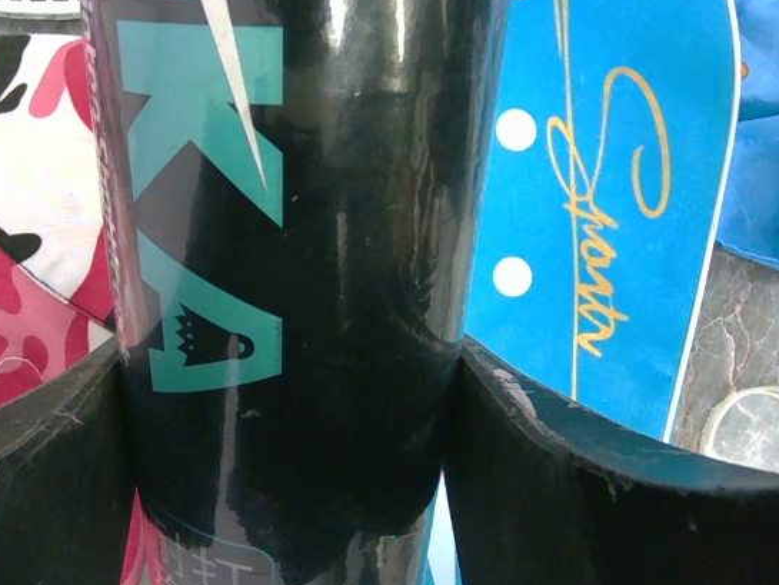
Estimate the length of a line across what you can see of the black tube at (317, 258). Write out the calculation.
Actual size ≈ 5.7 cm
Edge pixels: (110, 258), (470, 258)
Size in the image = 470 - 110 = 360 px
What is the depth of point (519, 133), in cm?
28.0
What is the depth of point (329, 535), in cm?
10.7
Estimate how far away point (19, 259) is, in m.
0.231
